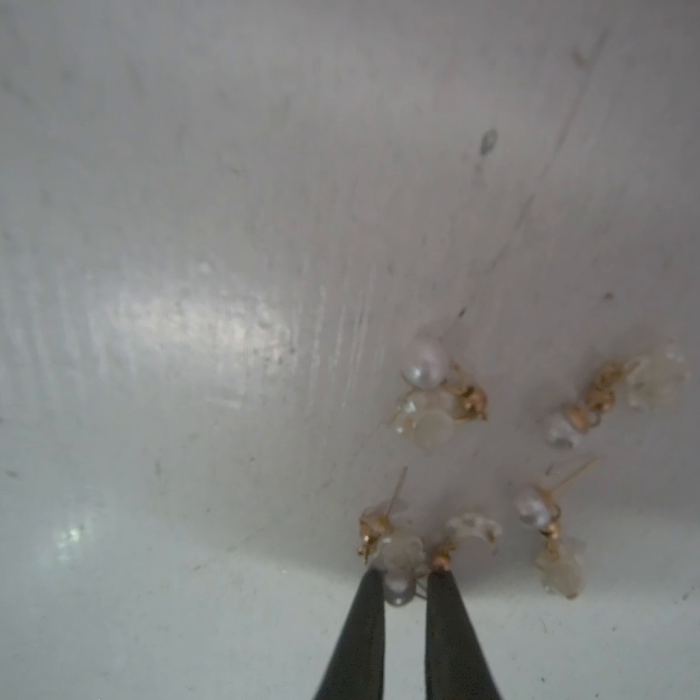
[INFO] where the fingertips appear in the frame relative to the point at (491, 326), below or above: below
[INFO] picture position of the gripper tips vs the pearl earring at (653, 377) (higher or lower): lower
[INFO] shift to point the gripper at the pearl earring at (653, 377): right 4.5 centimeters, up 5.5 centimeters
